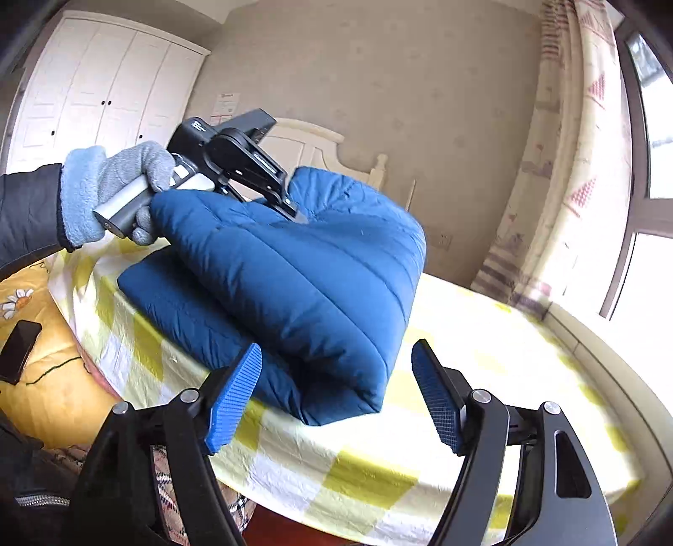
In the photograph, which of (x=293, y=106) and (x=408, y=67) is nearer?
(x=408, y=67)

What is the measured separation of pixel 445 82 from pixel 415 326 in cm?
152.4

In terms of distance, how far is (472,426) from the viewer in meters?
0.064

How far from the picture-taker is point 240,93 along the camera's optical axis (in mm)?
1606

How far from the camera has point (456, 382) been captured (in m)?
0.081

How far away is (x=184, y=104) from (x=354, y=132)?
174.7 cm

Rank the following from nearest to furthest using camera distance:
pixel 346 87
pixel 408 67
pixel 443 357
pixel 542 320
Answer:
pixel 443 357, pixel 542 320, pixel 408 67, pixel 346 87

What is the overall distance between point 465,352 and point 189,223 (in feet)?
1.140

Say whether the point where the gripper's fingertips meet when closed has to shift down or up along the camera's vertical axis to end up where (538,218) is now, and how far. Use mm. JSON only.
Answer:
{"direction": "up", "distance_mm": 280}

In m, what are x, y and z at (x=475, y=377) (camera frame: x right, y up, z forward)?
(0.162, -0.119, 0.262)

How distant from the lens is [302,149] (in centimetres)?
147.0

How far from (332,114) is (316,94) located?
215mm

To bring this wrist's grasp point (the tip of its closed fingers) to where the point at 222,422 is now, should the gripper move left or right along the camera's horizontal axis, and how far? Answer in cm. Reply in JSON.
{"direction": "left", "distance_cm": 3.9}

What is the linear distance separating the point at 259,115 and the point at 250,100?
75.12 inches

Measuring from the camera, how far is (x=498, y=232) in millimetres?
994

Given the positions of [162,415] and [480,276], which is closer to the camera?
[162,415]

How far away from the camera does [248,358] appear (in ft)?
0.326

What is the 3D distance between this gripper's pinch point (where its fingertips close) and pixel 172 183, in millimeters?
197

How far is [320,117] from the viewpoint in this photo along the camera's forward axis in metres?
1.426

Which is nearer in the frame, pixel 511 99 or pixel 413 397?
pixel 413 397

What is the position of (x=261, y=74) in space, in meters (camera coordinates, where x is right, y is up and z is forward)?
(-0.603, 1.603, 1.504)

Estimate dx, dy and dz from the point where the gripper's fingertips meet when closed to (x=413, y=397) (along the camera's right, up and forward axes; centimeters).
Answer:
(6.9, -7.5, 8.9)

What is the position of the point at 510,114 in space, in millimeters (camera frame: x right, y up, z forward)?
(963, 921, 1000)

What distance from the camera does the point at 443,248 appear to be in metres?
1.333

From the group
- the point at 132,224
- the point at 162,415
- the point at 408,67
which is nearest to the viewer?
the point at 162,415

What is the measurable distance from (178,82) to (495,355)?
109.90 inches

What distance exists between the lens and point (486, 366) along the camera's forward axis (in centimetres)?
28.7
